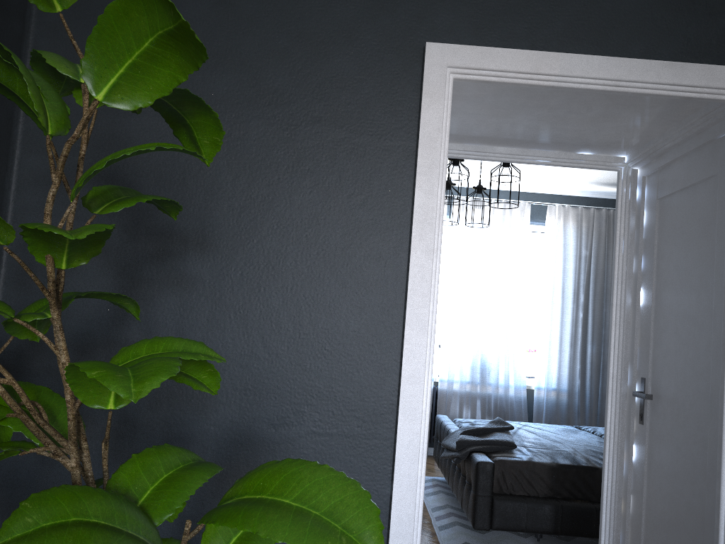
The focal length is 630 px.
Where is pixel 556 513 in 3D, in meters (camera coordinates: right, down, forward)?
(1.15, 1.38, 3.74)

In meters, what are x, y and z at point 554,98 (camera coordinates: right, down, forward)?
(0.74, -0.70, 2.41)

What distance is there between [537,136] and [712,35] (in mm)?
830

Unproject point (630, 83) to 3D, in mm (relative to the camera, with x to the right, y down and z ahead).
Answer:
(911, -673, 2134)

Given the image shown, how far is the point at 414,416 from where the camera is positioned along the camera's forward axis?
6.68 feet

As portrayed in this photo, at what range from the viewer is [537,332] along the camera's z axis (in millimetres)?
7069

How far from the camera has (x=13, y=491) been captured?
80.6 inches

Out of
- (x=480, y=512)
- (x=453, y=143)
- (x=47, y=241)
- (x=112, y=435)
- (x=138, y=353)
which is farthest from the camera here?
(x=480, y=512)

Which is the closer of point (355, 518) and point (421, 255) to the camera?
point (355, 518)

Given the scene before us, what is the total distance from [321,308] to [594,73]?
47.8 inches

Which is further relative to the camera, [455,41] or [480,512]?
[480,512]

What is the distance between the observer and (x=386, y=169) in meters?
2.13

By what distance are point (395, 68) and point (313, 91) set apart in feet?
0.96

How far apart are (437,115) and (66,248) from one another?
4.67 ft

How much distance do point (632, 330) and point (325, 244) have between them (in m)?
1.68

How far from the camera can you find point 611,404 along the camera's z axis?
300 centimetres

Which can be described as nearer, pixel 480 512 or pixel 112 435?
pixel 112 435

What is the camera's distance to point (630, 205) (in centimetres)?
304

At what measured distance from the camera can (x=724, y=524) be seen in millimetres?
2039

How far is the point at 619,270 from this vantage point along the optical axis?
3044mm

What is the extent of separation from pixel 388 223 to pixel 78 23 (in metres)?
1.27

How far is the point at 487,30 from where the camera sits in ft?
7.11

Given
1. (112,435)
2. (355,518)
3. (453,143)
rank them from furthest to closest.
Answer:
(453,143)
(112,435)
(355,518)
